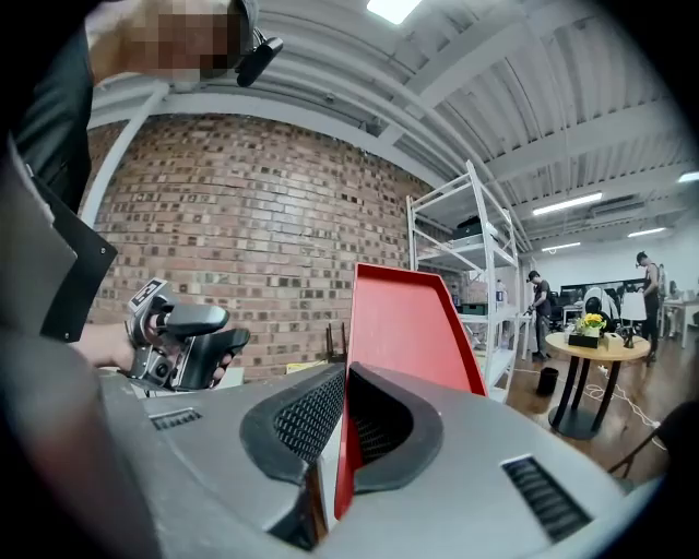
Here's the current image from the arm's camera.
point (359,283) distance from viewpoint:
179 mm.
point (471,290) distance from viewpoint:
1859 mm.
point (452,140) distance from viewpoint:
1233 mm.
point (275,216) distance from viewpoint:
890 mm.
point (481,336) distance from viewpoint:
1410 mm.
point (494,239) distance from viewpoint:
913 mm.
